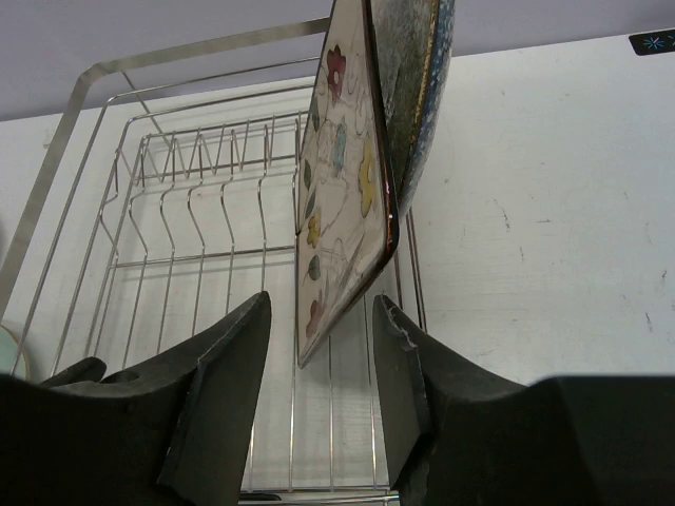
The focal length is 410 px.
How far do I shift left or right to line up with the rack at <167, 236> (centimeters)? Number only. Use signs: + is right.
-17.7
What is the depth gap between the gripper fingertips and the rack at <167, 236>, along the approach direction only (centimeters)? Number only.
21.3
